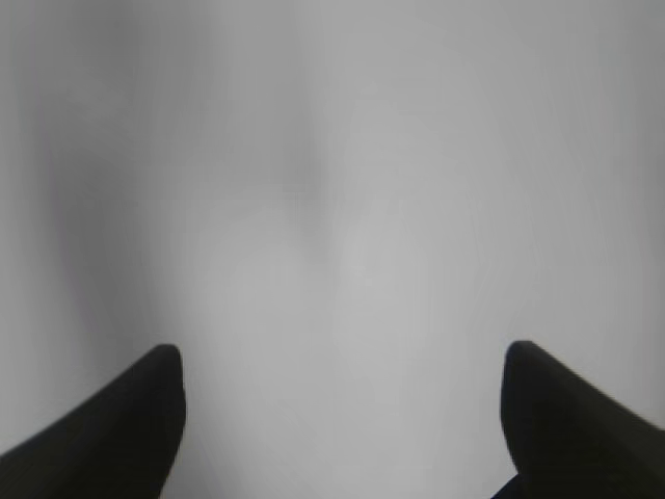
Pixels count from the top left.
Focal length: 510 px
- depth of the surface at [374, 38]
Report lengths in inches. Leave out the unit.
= 10.5
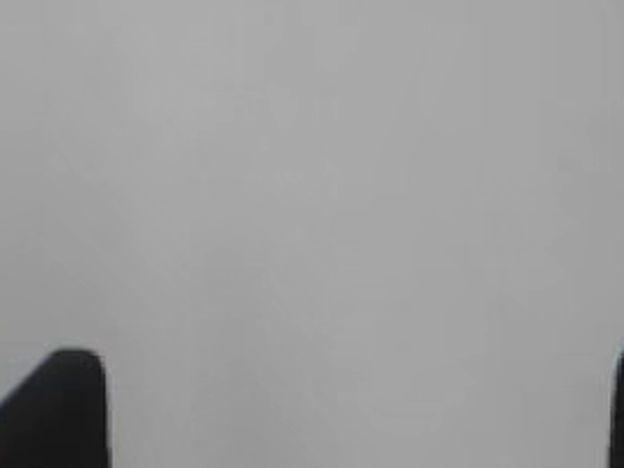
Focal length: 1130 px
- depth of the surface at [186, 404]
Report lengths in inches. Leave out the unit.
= 15.1
